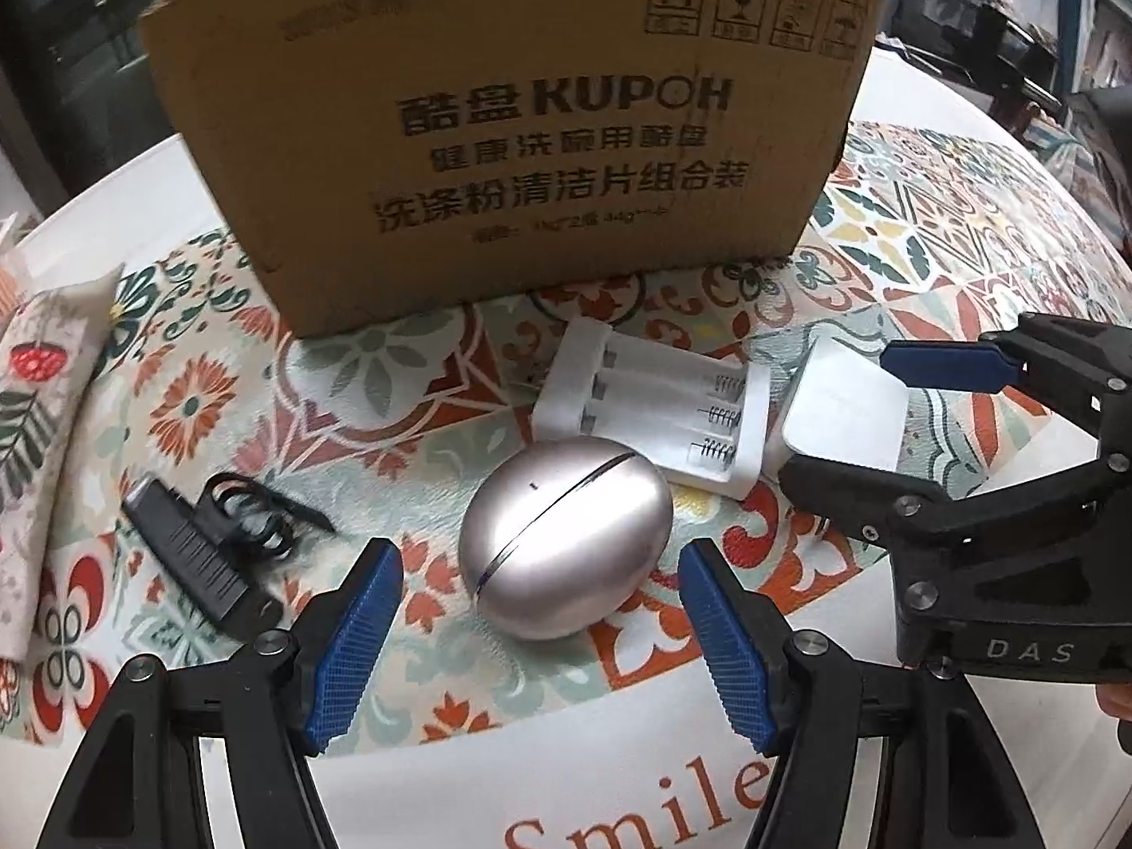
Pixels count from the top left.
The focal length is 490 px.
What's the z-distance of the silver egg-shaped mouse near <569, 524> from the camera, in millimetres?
It's about 122 millimetres away.

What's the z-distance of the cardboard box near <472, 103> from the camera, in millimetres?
It's about 116 millimetres away.

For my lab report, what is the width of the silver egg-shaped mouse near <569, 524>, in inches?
Looks like 2.4 inches.

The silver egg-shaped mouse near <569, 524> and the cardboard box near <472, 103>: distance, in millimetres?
About 118 millimetres.

